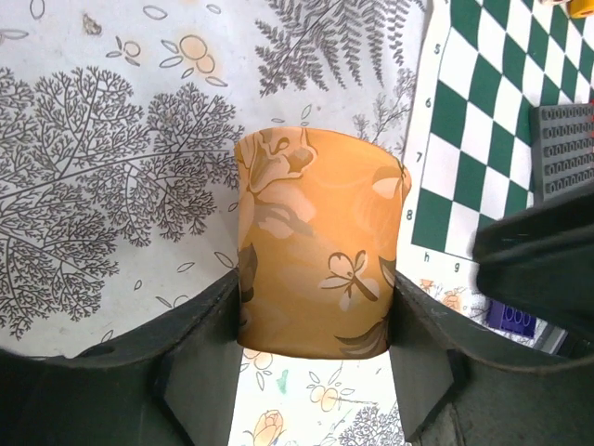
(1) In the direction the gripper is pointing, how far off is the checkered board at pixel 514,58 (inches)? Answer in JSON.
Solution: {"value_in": 9.2}
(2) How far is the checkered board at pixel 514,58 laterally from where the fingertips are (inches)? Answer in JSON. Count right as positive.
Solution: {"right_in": 6.3}
